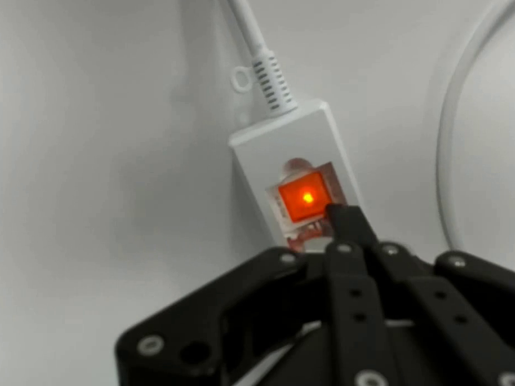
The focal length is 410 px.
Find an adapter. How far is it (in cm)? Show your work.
Pixel: (289, 152)
Edges: (253, 198), (346, 157)
Span in the image = √((346 - 253)² + (198 - 157)²) = 102 px
Physical span ≈ 4.8 cm
Distance = focal length · physical span / span in the image = 410 · 4.8 / 102 = 19.3 cm
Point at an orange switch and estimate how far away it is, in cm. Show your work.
Pixel: (304, 192)
Edges: (285, 206), (327, 189)
Span in the image = √((327 - 285)² + (206 - 189)²) = 45 px
Physical span ≈ 2.1 cm
Distance = focal length · physical span / span in the image = 410 · 2.1 / 45 = 19.1 cm
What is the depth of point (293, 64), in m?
0.214
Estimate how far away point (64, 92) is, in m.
0.213
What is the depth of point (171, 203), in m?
0.230
